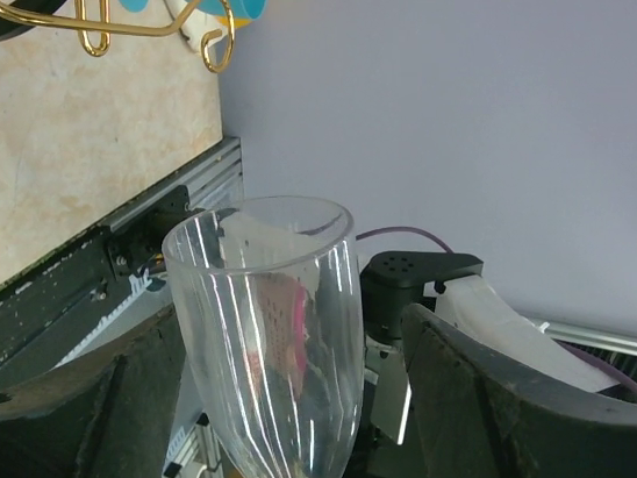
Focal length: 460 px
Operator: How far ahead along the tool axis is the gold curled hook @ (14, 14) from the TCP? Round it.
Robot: 3in
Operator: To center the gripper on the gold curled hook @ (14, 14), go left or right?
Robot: left
